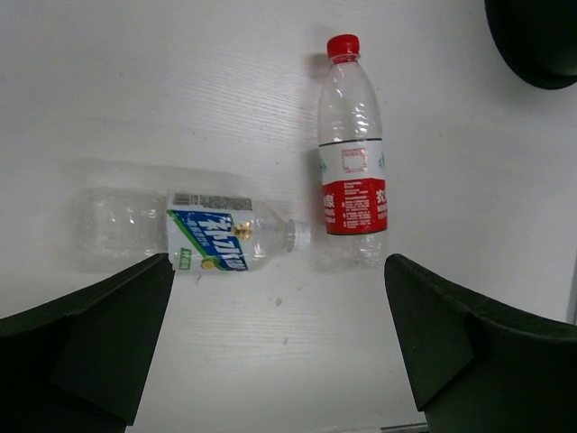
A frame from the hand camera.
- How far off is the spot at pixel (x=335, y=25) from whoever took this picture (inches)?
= 14.6
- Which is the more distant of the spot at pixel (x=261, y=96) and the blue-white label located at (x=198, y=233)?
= spot at pixel (x=261, y=96)
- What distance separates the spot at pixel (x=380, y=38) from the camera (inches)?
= 15.4
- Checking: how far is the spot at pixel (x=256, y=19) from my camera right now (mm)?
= 345
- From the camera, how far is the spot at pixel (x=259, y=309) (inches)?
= 14.7
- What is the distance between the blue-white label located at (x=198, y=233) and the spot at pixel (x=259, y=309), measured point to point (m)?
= 0.130
